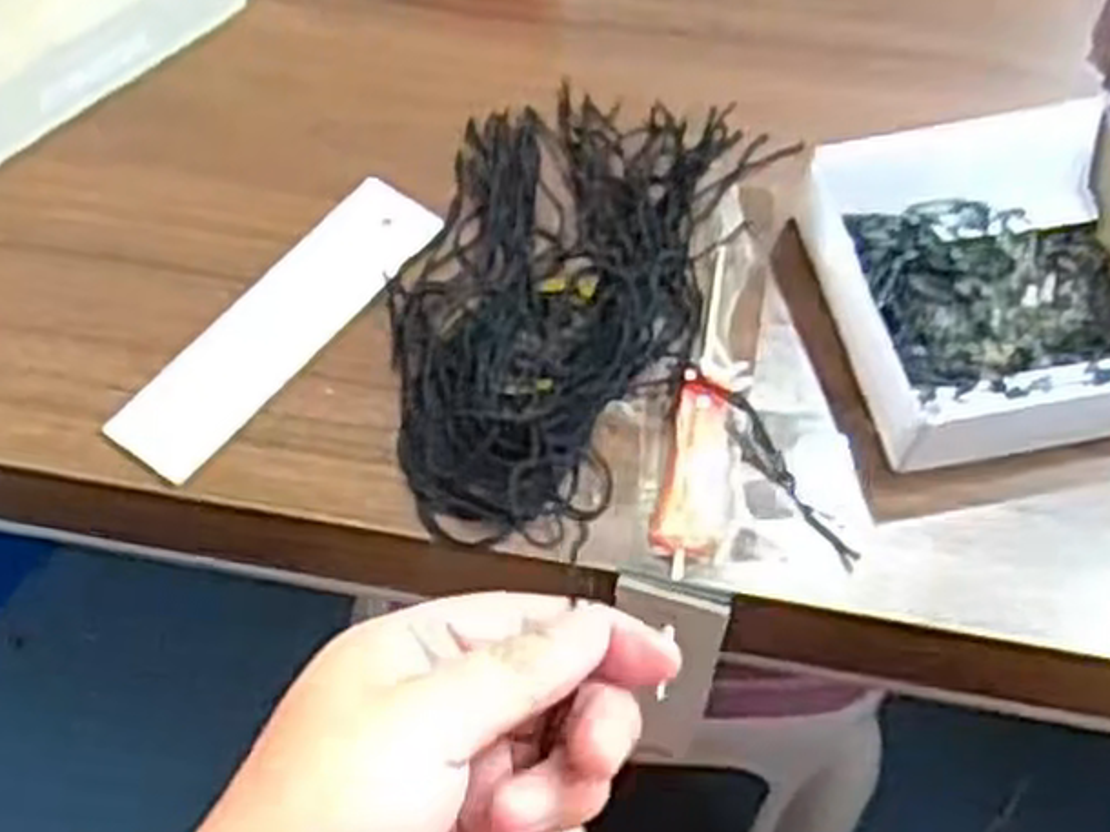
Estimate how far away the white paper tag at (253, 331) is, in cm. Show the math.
Endpoints: (135, 461), (412, 198)
Actual size ≈ 12.1 cm
Apparent size = √((412 - 135)² + (461 - 198)²) = 382 px
Focal length ≈ 1350 px
Depth = focal length · actual size / apparent size = 1350 · 12.1 / 382 = 42.8 cm
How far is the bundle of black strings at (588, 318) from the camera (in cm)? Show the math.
Endpoints: (661, 102), (449, 542)
Actual size ≈ 15.4 cm
Apparent size = √((661 - 449)² + (542 - 102)²) = 488 px
Depth = focal length · actual size / apparent size = 1350 · 15.4 / 488 = 42.6 cm
